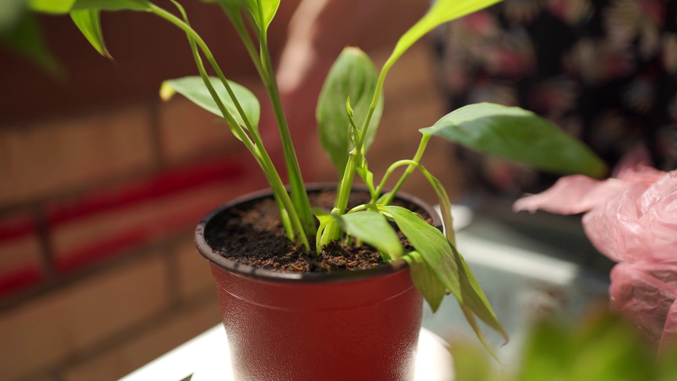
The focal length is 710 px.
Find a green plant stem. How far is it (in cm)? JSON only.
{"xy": [237, 128], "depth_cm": 38.2}
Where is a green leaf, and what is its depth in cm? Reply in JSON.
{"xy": [517, 138], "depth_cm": 29.8}
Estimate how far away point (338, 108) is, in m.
0.443
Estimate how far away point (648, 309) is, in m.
0.414
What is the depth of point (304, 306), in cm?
34.9
